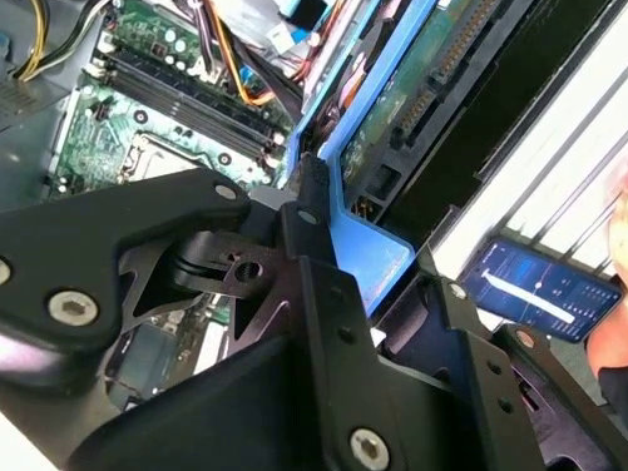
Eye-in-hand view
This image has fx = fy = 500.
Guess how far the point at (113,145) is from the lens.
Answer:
approximately 41.7 cm
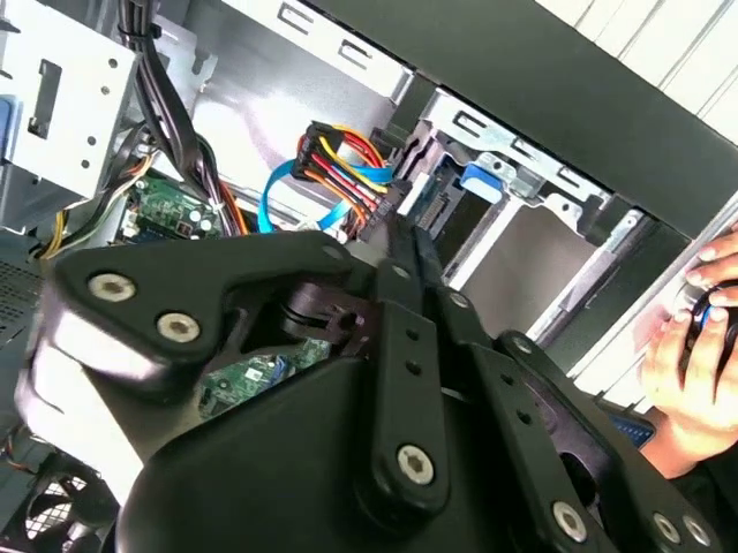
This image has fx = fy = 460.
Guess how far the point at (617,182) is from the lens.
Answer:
approximately 17.1 cm
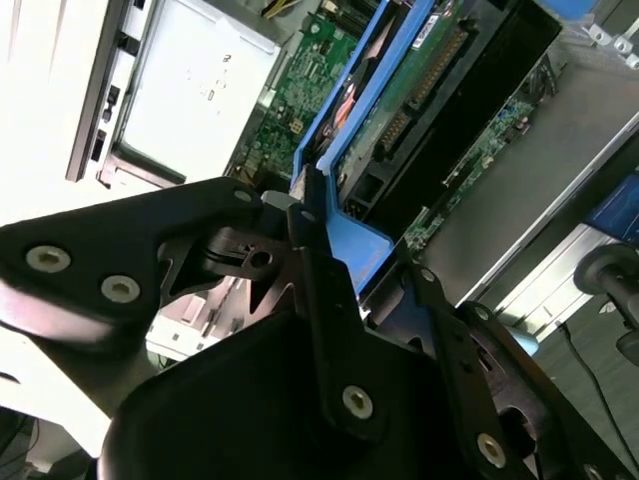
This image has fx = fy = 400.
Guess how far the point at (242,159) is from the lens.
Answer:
approximately 43.9 cm
